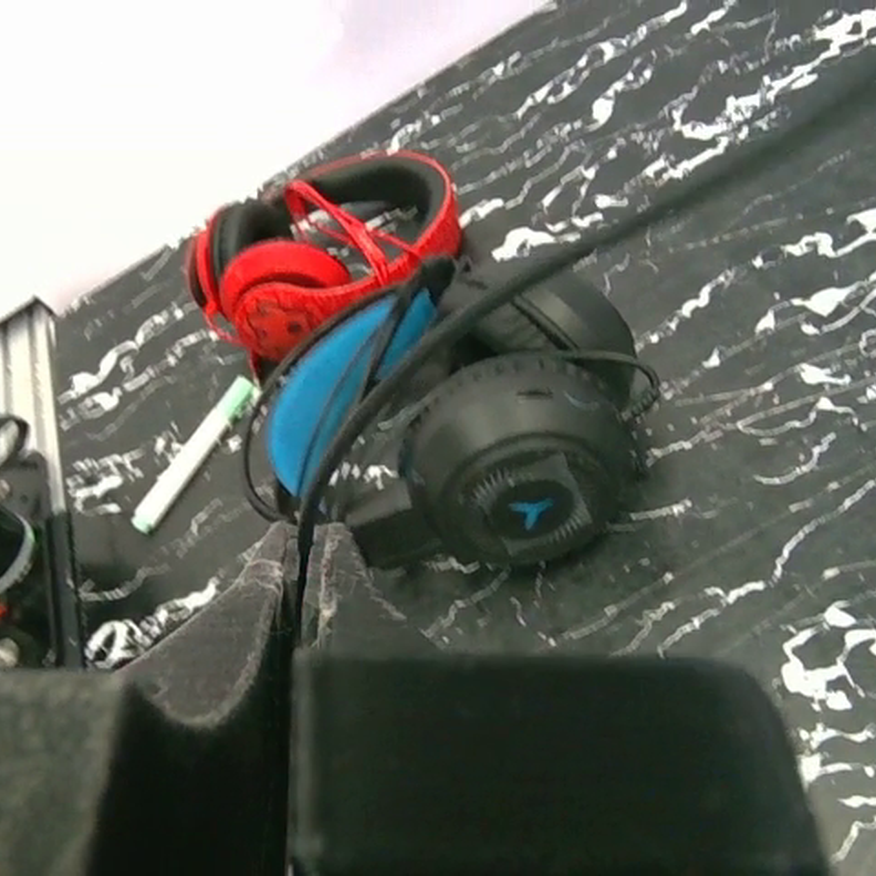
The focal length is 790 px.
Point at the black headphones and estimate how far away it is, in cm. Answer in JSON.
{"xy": [517, 448], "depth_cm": 31.6}
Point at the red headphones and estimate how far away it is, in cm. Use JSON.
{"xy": [271, 283], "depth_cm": 48.3}
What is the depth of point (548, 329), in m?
0.345
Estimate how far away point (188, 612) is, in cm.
45.5
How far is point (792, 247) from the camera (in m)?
0.428
